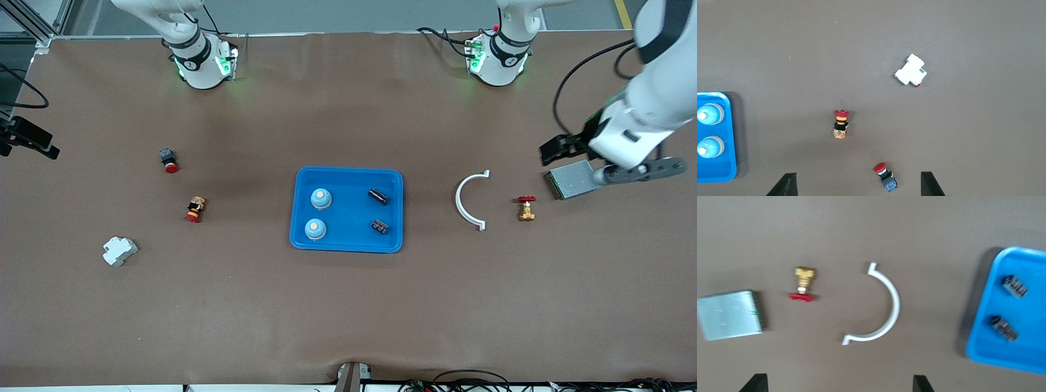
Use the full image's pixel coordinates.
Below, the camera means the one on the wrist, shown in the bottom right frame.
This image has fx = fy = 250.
For a two-finger grasp, how wide is the box at [727, 315] (cm)?
13.9
How much is the distance from the valve at [803, 282] to the box at [727, 315] (cm)?
18.4
